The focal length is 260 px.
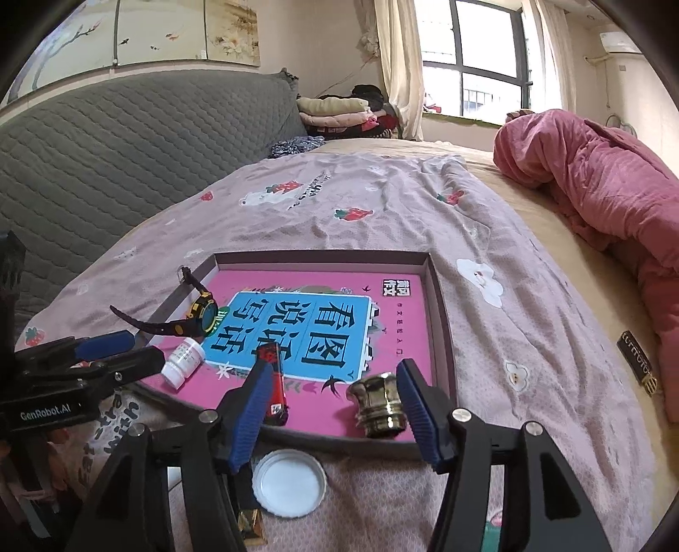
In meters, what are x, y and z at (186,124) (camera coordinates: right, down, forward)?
(-0.568, -0.654, 0.700)

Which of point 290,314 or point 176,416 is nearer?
point 176,416

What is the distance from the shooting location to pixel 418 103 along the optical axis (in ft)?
5.953

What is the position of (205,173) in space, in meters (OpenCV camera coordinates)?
(-0.517, -0.485, 0.844)

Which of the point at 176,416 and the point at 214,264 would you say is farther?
the point at 214,264

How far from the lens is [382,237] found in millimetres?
402

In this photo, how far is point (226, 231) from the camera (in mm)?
470

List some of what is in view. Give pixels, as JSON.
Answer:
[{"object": "grey quilted headboard", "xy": [127, 140]}, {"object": "dark-framed window", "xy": [480, 60]}]

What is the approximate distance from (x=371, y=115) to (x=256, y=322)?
6.134ft

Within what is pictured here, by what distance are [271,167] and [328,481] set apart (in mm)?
918

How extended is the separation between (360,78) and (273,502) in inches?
117.54

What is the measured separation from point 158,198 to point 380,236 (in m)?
0.737

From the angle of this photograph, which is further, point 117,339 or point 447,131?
point 447,131

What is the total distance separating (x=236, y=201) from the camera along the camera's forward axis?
0.599 meters

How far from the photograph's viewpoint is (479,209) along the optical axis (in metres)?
0.419

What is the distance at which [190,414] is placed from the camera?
0.560ft

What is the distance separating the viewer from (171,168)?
68.8 centimetres

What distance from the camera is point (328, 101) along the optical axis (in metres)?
1.467
